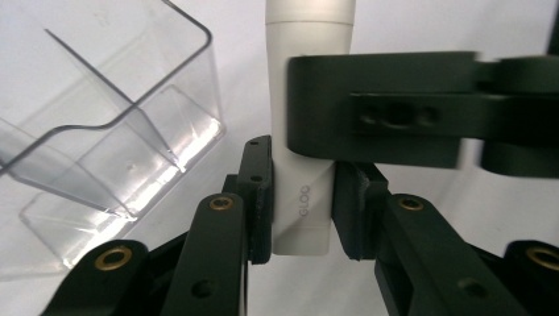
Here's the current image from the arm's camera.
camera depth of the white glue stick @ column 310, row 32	0.07 m.
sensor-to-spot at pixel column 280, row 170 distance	0.09 m.
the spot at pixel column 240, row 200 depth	0.07 m.
